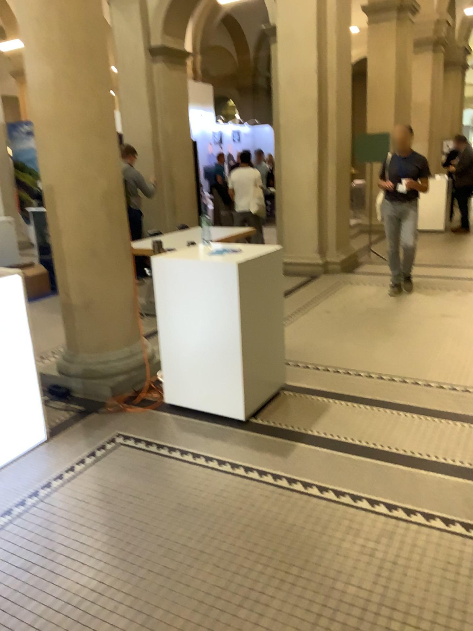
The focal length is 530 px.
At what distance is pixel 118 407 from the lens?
349 centimetres

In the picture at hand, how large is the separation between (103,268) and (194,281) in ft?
2.84

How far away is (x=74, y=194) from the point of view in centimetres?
341

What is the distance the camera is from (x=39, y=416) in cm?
304

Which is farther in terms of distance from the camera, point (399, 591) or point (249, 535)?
point (249, 535)

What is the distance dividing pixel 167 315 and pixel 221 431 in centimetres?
77

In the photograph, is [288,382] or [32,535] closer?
[32,535]

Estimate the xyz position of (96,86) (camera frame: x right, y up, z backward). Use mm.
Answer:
(-890, 1431, -3312)

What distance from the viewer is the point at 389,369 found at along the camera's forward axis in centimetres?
386

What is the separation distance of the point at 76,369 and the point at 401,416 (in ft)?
7.26

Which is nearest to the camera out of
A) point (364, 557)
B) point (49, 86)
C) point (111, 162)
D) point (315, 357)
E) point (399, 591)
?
point (399, 591)

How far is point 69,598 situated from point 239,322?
1.59 m

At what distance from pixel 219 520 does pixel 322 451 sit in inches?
29.4

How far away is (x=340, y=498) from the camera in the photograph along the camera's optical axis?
2.43 meters

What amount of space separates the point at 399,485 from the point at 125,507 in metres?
1.29

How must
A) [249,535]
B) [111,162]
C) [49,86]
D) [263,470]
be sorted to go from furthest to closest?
[111,162]
[49,86]
[263,470]
[249,535]

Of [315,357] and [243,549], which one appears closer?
[243,549]

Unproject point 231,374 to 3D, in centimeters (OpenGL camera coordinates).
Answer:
(-4, -36, -312)

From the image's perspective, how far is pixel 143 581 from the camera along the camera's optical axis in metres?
2.00

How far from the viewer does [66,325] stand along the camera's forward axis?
372 cm

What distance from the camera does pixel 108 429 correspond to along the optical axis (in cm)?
321

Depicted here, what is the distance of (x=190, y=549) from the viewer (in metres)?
2.15

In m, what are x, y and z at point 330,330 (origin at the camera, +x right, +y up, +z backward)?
(0.84, -0.15, -4.78)
